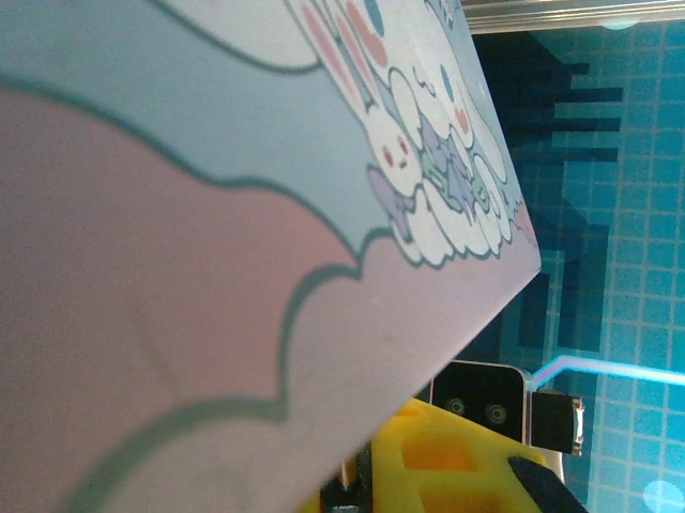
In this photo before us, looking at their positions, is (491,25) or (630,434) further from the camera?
(491,25)

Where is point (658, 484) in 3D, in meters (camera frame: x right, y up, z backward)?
(0.404, -0.292, -0.527)

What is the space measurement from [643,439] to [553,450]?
49.8 cm

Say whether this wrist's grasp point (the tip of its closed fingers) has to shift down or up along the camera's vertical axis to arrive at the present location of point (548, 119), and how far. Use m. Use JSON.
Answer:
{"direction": "up", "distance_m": 0.234}

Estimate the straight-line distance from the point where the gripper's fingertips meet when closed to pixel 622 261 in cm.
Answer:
60.2

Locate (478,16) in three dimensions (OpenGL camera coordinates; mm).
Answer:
(205, 359, -619)

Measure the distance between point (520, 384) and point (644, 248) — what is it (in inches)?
19.87

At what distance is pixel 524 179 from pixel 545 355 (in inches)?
9.98

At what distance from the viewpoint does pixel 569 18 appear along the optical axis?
1.924ft

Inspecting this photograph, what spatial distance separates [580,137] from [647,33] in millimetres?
163

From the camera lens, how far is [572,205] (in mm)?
584

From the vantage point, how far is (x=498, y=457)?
61 millimetres

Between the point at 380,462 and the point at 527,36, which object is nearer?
the point at 380,462

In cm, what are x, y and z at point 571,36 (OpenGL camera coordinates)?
(33.3, 31.9, -59.9)

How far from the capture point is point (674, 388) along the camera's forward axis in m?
0.530

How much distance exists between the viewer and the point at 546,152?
59.9 centimetres

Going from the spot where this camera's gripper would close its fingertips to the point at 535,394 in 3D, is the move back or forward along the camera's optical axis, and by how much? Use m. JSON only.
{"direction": "forward", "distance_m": 0.086}

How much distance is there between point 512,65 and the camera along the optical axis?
622mm

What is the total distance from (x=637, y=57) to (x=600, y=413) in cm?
49.2

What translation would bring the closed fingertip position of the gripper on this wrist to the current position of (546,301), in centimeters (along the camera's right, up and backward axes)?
(28.6, -3.1, -49.1)

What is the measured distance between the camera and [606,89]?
0.581 meters

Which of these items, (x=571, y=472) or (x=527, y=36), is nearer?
(x=571, y=472)

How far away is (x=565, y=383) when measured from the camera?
1.862 feet

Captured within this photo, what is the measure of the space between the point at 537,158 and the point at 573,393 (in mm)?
334

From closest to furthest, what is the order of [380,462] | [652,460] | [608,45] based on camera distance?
[380,462] → [652,460] → [608,45]

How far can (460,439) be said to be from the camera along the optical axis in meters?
0.067

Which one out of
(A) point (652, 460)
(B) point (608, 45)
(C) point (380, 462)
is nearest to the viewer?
(C) point (380, 462)
